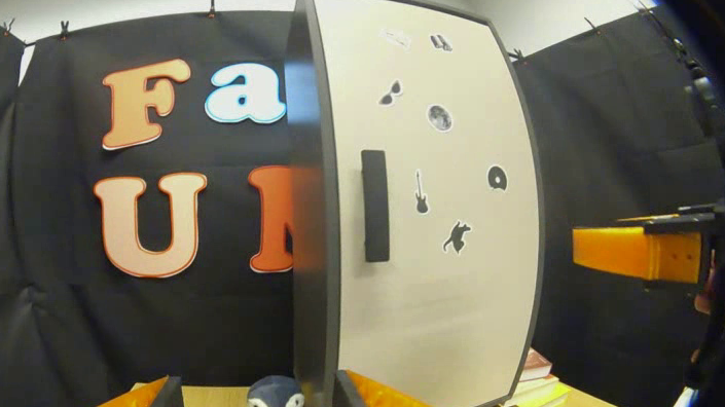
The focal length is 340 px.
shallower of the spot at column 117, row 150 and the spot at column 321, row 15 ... the spot at column 321, row 15
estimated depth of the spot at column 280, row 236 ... 866 mm
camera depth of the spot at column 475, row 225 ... 505 mm
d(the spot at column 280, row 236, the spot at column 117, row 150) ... 578 mm
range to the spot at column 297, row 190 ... 617 mm
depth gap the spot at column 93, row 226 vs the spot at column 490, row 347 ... 211 mm
